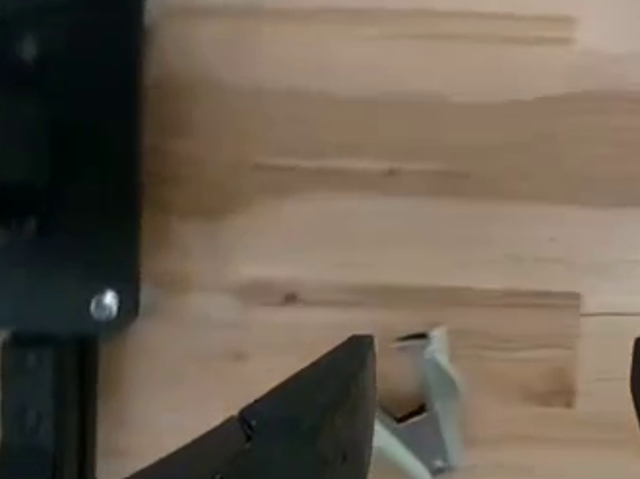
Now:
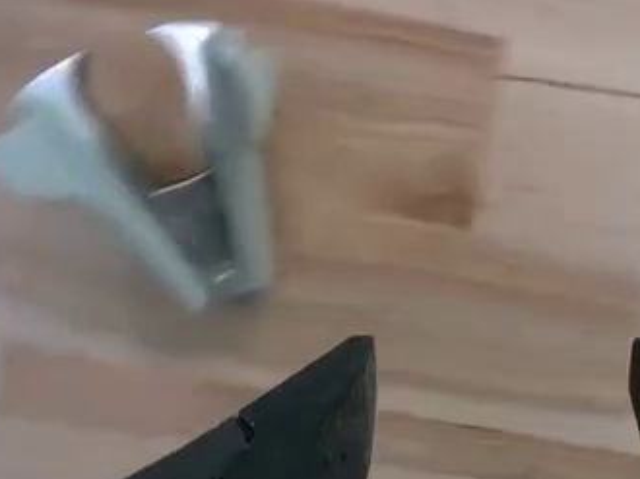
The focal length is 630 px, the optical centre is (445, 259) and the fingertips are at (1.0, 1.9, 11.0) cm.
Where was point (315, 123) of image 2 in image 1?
[474, 358]
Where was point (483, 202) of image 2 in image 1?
[581, 391]
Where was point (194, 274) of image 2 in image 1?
[423, 466]
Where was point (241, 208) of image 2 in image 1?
[445, 423]
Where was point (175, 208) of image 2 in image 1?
[410, 431]
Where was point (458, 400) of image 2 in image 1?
out of view
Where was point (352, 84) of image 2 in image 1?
[494, 333]
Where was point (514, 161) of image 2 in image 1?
[596, 364]
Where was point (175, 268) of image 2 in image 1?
[413, 465]
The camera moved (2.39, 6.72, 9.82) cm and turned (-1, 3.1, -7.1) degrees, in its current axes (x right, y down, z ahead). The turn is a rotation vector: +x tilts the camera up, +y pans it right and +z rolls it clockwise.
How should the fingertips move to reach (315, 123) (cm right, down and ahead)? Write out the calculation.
Match in image 1: (474, 358)
Lens distortion: small
Corrected for the turn = (474, 358) rotated by (1, -3.1, 7.1) degrees = (428, 347)
Disparity in y = 347 - 123 = 224 px
Pixels from centre = 347 - 259 = 88 px
Depth = (focal length * move down - pixels from centre * move ahead) / disparity = (630 * 6.72 - 88 * 9.82) / 224 = (4233.6 - 864.16) / 224 = 3369.44 / 224 = 15.0 cm
Right of the camera = (x - centre x) * depth / focal length = (315 - 445) * 15.0 / 630 = -3.1 cm
Down from the camera = (y - centre y) * depth / focal length = (123 - 259) * 15.0 / 630 = -3.2 cm
Offset = (right, down, depth) - fingertips = (-3.1, -3.2, 15.0) - (1.0, 1.9, 11.0) = (-4.1, -5.1, 4.0) cm
Is that point where the fingertips would close? no
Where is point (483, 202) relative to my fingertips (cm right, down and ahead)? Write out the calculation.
Match in image 1: (581, 391)
Lens distortion: small
Corrected for the turn = (581, 391) rotated by (1, -3.1, 7.1) degrees = (529, 392)
Disparity in y = 392 - 202 = 190 px
Pixels from centre = 392 - 259 = 133 px
Depth = (focal length * move down - pixels from centre * move ahead) / disparity = (630 * 6.72 - 133 * 9.82) / 190 = (4233.6 - 1306.06) / 190 = 2927.54 / 190 = 15.4 cm
Right of the camera = (x - centre x) * depth / focal length = (483 - 445) * 15.4 / 630 = 0.9 cm
Down from the camera = (y - centre y) * depth / focal length = (202 - 259) * 15.4 / 630 = -1.4 cm
Offset = (right, down, depth) - fingertips = (0.9, -1.4, 15.4) - (1.0, 1.9, 11.0) = (-0.1, -3.3, 4.4) cm
Is that point where the fingertips would close? no
